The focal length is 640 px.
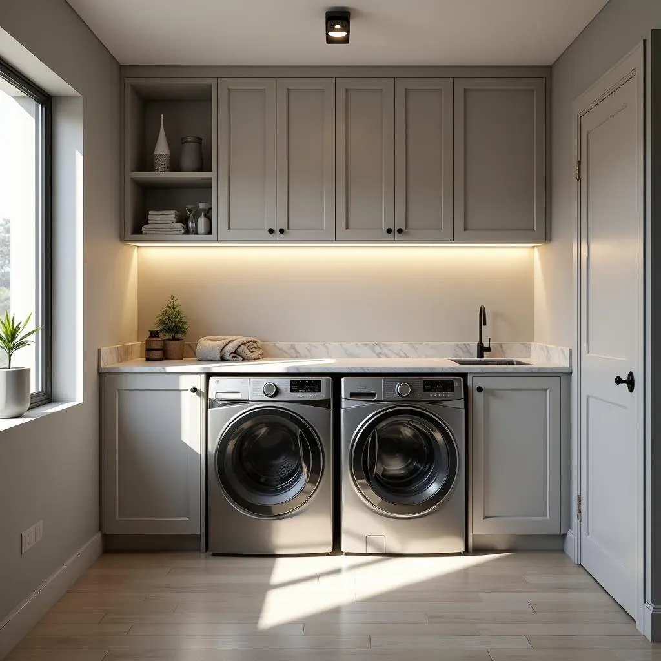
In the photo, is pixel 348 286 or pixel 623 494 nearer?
pixel 623 494

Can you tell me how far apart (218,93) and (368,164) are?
0.88 meters

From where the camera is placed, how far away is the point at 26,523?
92.9 inches

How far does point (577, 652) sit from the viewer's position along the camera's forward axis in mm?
2189

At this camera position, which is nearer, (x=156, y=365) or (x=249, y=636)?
(x=249, y=636)

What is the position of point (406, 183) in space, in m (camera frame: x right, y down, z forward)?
(0.40, -0.79, 3.40)

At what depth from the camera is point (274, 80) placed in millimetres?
3385

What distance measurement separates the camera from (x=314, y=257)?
12.3ft

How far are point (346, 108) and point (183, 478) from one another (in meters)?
2.09

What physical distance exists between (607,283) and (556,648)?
143 cm

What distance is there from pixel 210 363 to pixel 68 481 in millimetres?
862

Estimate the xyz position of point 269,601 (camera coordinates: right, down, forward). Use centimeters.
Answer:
(-25, 110, 258)

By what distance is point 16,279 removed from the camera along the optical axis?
8.42 ft

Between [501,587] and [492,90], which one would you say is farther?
[492,90]

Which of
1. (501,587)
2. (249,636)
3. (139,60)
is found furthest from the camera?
(139,60)

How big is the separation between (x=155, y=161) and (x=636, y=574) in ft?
9.84

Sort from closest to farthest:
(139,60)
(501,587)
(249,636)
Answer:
(249,636) → (501,587) → (139,60)

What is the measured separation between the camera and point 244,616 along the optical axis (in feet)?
8.05

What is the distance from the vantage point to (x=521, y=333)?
373 centimetres

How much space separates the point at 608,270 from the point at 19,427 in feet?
7.82

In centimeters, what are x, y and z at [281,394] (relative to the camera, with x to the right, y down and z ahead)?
(-24, 31, 304)

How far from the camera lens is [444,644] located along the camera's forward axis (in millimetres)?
2244

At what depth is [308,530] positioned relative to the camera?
307 cm
